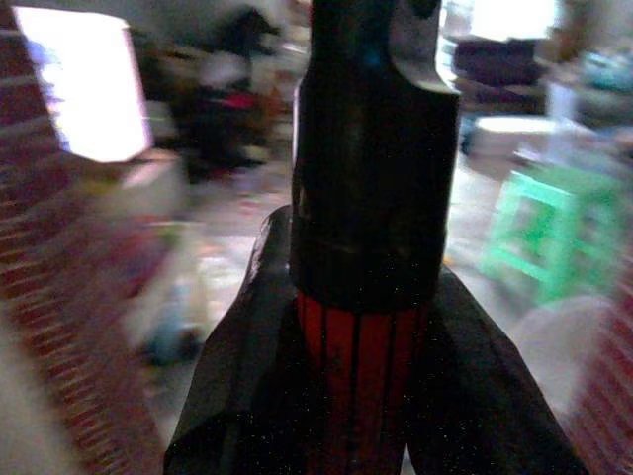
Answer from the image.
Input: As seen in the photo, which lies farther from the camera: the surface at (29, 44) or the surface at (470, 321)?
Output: the surface at (29, 44)
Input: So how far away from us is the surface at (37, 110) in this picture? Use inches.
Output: ~19.7 inches
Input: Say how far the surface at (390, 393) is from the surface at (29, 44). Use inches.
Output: ~24.5 inches
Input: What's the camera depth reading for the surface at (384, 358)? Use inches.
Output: ~2.4 inches
